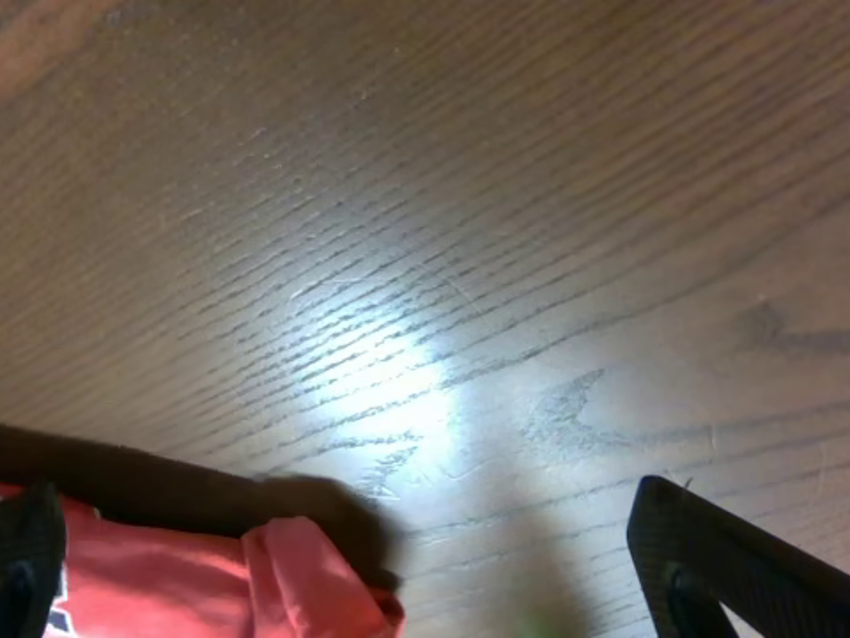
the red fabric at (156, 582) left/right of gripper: left
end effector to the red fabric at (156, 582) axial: 91 millimeters
